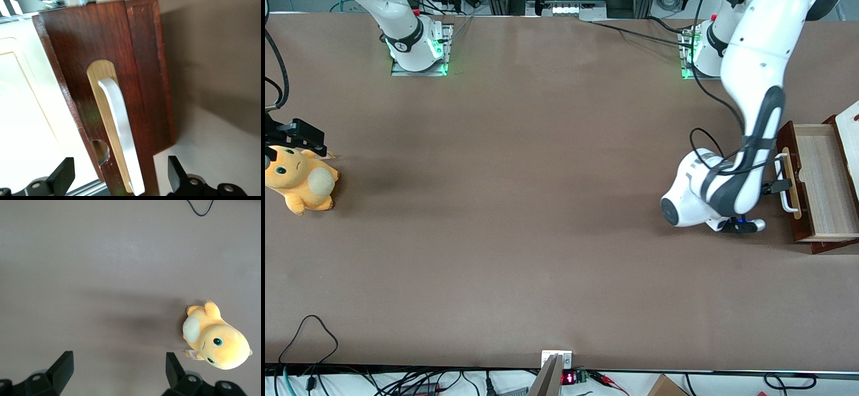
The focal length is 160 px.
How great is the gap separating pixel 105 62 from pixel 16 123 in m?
0.208

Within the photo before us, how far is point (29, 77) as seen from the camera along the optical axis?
0.248 m

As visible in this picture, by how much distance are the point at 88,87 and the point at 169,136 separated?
29.7 centimetres

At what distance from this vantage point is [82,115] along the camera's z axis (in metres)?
0.176

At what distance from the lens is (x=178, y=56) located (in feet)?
0.914

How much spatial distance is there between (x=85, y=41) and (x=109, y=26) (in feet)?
0.092

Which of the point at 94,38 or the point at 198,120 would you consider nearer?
the point at 94,38

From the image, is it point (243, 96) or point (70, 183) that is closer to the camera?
point (70, 183)

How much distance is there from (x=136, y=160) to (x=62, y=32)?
15.6cm

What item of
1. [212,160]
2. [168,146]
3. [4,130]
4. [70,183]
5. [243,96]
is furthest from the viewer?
[168,146]

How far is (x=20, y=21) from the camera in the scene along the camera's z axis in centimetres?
22.6

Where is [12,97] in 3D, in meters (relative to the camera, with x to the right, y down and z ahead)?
(-0.188, -0.004, 0.249)

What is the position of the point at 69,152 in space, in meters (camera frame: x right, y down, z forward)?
(-0.126, 0.106, 0.317)

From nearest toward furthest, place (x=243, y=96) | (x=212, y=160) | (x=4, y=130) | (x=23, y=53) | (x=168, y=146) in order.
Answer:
(x=243, y=96) < (x=23, y=53) < (x=4, y=130) < (x=212, y=160) < (x=168, y=146)

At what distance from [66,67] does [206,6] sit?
0.601ft

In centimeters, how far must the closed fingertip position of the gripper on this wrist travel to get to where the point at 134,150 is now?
2.4

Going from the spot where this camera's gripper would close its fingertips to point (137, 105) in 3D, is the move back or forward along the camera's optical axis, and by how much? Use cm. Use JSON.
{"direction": "forward", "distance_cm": 3.1}

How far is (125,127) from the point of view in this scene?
0.165 m

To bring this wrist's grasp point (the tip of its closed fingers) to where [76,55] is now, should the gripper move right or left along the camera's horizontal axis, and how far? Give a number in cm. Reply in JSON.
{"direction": "left", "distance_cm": 4.2}

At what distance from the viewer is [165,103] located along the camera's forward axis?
14.33 inches

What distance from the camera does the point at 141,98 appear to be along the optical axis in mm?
194

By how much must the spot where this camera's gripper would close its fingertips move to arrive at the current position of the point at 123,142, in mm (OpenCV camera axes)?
(3, -6, 9)

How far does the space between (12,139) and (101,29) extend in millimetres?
250

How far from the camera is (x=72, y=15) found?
142mm

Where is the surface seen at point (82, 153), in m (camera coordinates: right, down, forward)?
(-0.103, 0.110, 0.329)

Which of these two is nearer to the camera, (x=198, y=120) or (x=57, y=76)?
(x=57, y=76)

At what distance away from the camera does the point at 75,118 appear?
17.4cm
